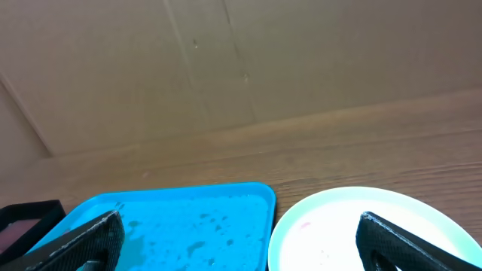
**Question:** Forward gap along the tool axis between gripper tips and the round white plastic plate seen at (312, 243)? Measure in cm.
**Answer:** The round white plastic plate seen at (312, 243) is 13 centimetres ahead.

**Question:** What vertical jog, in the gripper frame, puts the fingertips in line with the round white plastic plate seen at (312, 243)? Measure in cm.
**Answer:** In the end effector's frame, the vertical correction needed to align with the round white plastic plate seen at (312, 243) is 16 centimetres down.

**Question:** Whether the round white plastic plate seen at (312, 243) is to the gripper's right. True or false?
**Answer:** true

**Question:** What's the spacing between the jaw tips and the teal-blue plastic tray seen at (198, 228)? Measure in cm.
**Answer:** Something like 30 centimetres.

